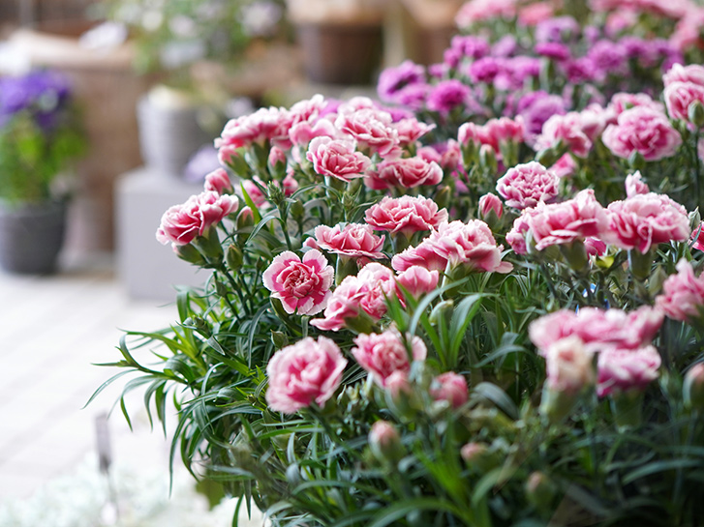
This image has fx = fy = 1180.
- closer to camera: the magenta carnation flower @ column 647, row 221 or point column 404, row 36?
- the magenta carnation flower @ column 647, row 221
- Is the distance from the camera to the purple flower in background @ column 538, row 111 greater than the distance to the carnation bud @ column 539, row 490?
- yes
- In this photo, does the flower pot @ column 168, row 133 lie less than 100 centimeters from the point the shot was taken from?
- no
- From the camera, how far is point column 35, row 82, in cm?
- 223.1 centimeters
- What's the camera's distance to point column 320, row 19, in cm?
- 196.6 centimeters
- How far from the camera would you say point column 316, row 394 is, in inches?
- 24.4 inches
